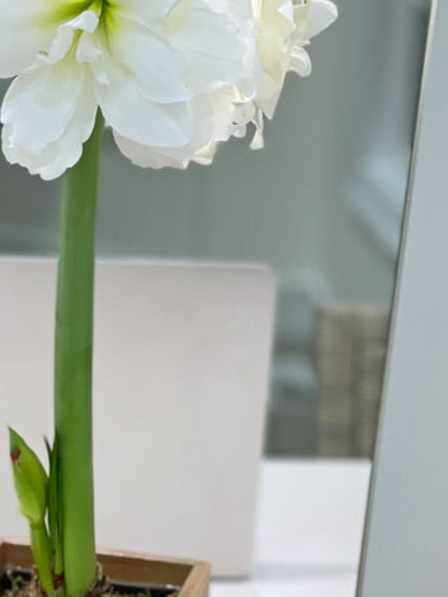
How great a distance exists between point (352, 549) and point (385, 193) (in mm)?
2639

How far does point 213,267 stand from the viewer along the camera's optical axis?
1089 mm

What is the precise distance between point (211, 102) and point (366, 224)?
325 cm

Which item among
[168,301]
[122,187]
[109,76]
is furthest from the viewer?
[122,187]

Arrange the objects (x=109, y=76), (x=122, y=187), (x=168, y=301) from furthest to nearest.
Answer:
1. (x=122, y=187)
2. (x=168, y=301)
3. (x=109, y=76)

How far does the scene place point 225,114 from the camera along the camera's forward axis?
684 mm

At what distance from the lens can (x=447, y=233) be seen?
667mm

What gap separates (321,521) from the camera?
131cm

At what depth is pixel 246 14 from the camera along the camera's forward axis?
65 centimetres

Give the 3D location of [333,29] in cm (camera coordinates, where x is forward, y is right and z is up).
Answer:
(414, 31, 77)

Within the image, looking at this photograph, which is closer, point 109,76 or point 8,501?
point 109,76

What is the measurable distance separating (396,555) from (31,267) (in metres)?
0.45

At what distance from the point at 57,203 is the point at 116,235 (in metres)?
0.24

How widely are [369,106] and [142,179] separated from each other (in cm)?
78

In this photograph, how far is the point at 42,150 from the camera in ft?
2.10

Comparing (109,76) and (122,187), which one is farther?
(122,187)

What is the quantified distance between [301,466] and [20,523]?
0.42 metres

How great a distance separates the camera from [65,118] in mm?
636

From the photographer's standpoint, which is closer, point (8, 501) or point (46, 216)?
point (8, 501)

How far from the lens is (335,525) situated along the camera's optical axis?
1300 millimetres

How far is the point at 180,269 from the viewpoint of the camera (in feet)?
3.54

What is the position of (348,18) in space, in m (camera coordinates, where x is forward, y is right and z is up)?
(4.13, 0.36, 0.80)

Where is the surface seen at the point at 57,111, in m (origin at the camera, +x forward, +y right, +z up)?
(0.64, -0.07, 0.08)
